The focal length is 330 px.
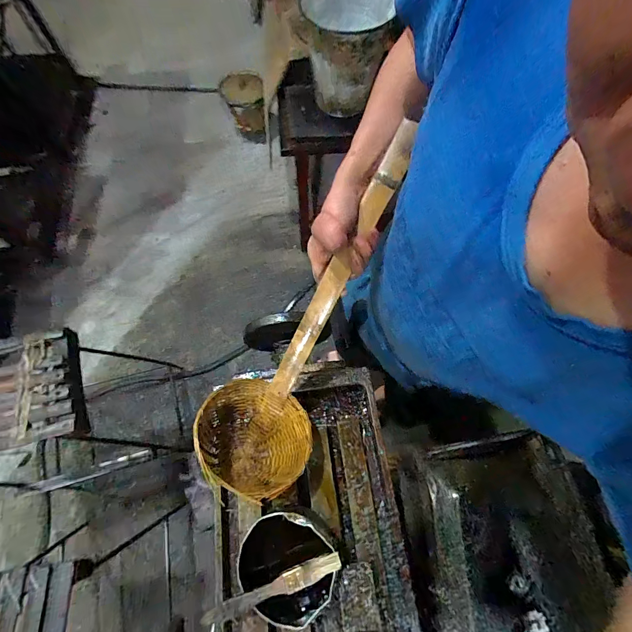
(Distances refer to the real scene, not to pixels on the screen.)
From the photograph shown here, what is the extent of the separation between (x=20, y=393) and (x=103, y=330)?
2.705 feet

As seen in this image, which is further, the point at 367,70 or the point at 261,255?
the point at 261,255

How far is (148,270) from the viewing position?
1.575 m

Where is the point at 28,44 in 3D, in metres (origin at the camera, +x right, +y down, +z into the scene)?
(-1.375, -1.299, 1.596)

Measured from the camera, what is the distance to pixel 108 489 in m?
1.212

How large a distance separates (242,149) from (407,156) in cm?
181.4

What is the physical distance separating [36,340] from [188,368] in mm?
693

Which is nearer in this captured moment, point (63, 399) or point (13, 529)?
point (63, 399)

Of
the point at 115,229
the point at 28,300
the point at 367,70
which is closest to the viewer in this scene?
the point at 367,70

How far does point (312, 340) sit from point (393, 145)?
24.5 cm

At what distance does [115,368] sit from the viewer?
1302 mm

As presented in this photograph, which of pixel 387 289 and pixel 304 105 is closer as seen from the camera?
pixel 387 289

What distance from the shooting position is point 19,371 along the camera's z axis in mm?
698

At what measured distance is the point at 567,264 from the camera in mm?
196

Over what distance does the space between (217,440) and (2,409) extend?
55.4 cm

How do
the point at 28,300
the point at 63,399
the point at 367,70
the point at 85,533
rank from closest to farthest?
the point at 63,399, the point at 367,70, the point at 85,533, the point at 28,300

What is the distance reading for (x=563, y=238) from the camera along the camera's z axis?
0.627 feet

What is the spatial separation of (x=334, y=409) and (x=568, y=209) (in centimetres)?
40.5

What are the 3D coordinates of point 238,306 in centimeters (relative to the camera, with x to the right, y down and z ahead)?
(-35.4, -4.3, 151.3)

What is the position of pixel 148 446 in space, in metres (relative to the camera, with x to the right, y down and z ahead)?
(-0.510, 0.396, 1.014)

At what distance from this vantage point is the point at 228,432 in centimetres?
45.6

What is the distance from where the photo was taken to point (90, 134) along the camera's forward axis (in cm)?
163.7

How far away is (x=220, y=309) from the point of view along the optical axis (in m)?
1.503
